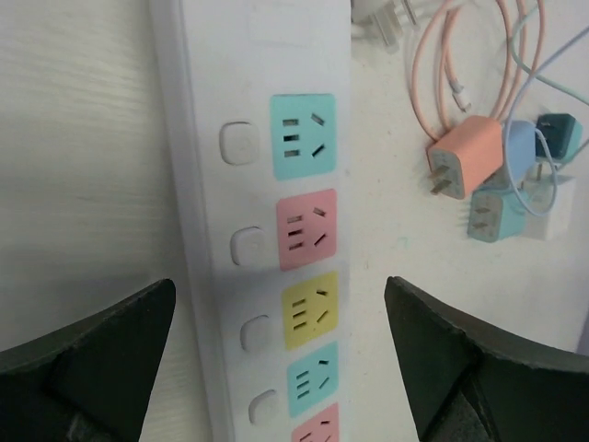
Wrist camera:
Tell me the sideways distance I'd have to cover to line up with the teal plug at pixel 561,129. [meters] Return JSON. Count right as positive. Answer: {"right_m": 0.252}
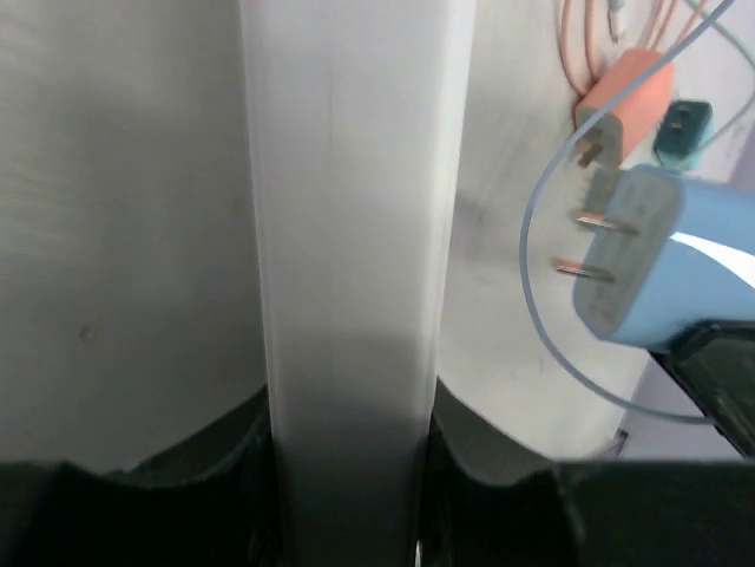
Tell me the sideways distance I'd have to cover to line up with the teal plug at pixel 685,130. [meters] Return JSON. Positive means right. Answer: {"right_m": 0.236}
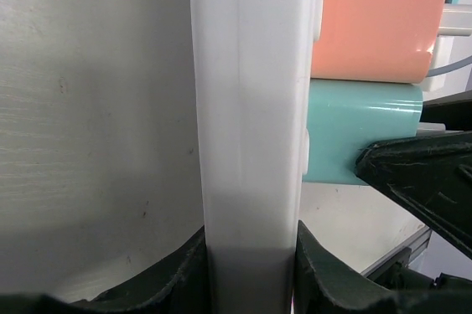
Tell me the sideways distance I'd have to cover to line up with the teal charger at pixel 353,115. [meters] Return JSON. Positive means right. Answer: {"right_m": 0.037}
